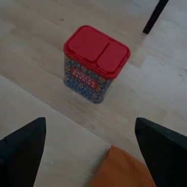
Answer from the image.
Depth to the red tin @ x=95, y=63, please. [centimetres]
18
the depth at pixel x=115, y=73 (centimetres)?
18
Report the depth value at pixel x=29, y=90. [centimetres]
24
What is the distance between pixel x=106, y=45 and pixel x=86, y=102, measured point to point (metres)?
0.09
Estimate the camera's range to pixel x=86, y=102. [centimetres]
25
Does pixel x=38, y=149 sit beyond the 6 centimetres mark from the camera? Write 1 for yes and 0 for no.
1
